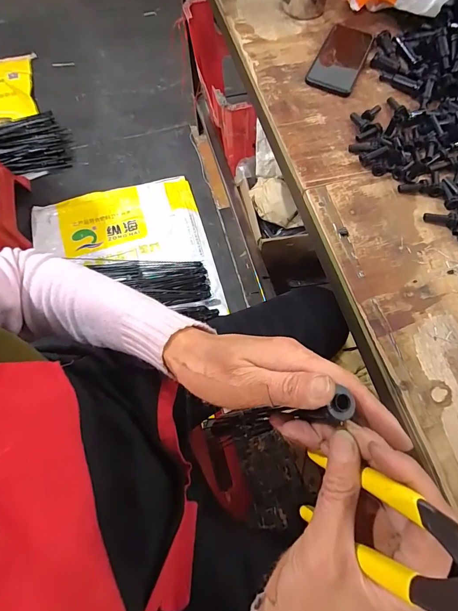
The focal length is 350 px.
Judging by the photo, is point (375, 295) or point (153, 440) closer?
point (375, 295)

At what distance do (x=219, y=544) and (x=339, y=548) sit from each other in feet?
1.02

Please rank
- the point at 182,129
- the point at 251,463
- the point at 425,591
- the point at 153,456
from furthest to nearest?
the point at 182,129 > the point at 251,463 > the point at 153,456 > the point at 425,591

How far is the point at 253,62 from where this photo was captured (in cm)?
49.7

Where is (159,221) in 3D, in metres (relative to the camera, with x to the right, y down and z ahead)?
(-0.245, -0.316, 1.232)

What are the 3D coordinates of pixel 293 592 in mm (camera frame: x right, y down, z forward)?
(36, 146, 202)

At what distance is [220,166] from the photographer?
4.027 feet

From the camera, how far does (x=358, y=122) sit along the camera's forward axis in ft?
1.48

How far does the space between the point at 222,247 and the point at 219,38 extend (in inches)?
25.98

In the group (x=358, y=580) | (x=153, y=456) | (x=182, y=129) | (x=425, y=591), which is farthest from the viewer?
(x=182, y=129)

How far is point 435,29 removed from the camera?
0.48 metres

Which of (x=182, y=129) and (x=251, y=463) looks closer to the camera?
(x=251, y=463)

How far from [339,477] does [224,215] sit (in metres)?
1.15

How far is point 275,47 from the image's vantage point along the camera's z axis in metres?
0.51

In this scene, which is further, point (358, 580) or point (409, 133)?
point (409, 133)

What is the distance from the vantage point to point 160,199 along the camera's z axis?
125.5 centimetres

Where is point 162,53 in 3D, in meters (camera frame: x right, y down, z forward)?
(-0.296, -1.135, 1.423)

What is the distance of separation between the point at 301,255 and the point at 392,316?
2.327 ft

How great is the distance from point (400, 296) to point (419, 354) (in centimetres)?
6.6

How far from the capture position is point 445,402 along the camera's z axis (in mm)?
353

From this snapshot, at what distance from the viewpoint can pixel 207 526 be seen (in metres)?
0.47

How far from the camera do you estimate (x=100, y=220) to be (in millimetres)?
1233

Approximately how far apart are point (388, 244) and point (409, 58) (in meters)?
0.35
